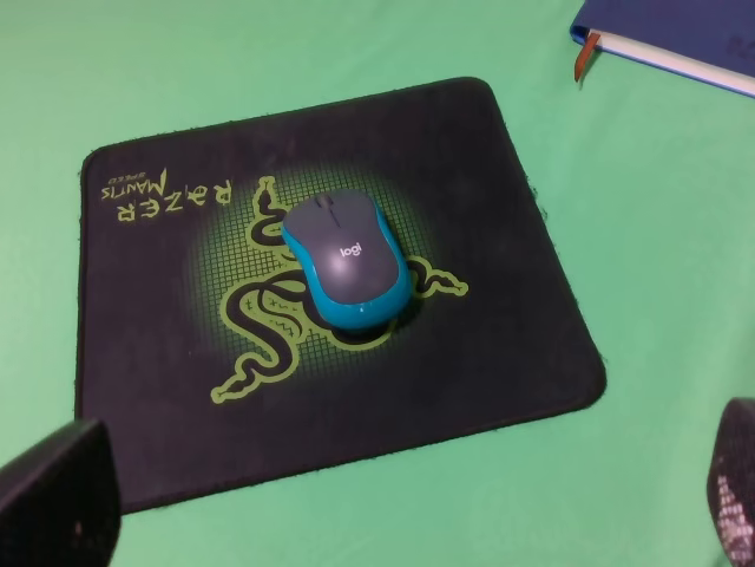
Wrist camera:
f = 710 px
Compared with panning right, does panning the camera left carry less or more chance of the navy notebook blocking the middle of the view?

Less

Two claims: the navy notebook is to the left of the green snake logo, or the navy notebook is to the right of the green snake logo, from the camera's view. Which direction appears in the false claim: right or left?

Left

